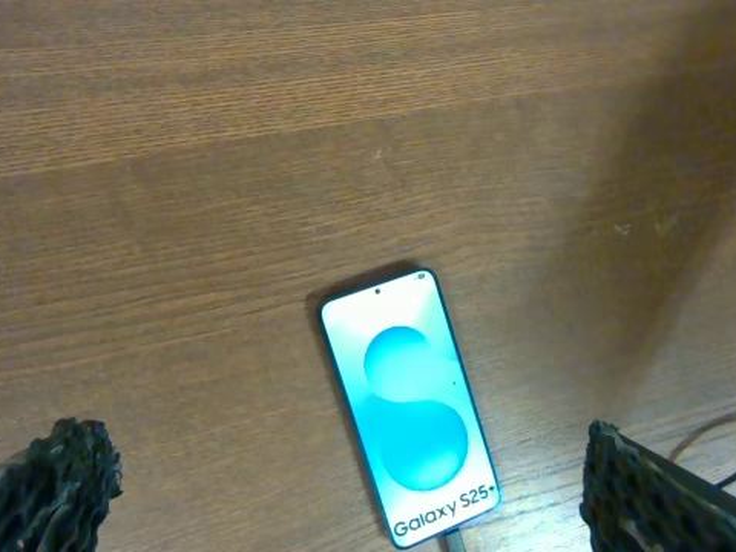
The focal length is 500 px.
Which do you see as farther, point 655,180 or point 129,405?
point 655,180

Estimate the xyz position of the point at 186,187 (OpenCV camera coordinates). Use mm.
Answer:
(-102, -49, 276)

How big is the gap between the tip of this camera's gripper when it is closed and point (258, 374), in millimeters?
200

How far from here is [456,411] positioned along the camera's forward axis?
0.997 ft

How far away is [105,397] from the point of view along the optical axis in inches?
10.37

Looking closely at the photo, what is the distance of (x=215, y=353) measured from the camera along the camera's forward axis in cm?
27.8

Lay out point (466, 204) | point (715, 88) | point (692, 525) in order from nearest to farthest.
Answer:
point (692, 525)
point (466, 204)
point (715, 88)

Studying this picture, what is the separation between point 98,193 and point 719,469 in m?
0.457

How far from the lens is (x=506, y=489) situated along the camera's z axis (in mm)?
323

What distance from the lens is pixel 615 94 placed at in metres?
0.351

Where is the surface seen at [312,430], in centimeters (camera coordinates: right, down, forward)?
(-3.3, 9.0, 29.1)

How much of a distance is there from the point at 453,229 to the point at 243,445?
0.181 m

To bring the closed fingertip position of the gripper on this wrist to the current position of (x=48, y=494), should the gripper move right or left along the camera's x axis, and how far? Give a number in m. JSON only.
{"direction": "left", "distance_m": 0.047}

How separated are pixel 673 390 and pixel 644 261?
3.75 inches

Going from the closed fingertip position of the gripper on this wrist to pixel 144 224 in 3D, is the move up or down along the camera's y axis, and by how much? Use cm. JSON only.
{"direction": "up", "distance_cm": 6.2}

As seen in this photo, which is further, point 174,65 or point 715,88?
point 715,88

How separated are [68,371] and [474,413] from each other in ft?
0.762

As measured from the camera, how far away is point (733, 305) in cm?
37.4

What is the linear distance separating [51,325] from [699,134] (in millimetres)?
447

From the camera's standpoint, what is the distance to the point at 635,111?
355 mm

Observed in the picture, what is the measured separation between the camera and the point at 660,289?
35.7 centimetres

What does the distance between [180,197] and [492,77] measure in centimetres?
21.2

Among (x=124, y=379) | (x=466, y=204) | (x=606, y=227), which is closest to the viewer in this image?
(x=124, y=379)

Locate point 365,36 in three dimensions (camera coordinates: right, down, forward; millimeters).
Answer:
(-2, -147, 305)

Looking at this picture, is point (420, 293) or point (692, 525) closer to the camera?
point (692, 525)

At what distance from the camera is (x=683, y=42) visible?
36.7 cm

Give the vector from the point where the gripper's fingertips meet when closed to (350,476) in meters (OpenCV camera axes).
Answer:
(-0.008, 0.086, 0.202)
